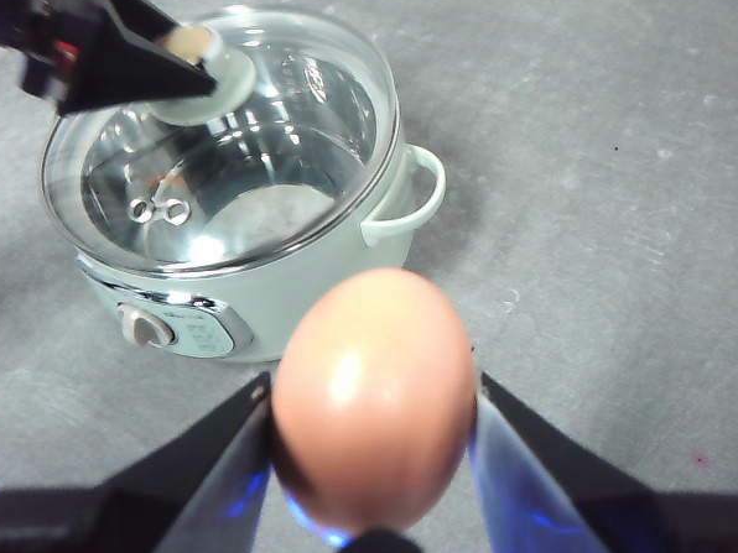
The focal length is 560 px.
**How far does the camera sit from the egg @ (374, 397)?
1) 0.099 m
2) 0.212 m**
1

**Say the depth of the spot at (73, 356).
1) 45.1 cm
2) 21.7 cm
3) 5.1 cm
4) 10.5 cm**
1

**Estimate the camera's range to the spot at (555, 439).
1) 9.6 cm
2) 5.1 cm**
1

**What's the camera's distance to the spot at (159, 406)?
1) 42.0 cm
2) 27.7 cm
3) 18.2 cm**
1

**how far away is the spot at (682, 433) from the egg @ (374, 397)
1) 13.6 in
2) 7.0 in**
1

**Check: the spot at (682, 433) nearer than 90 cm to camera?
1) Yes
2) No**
1

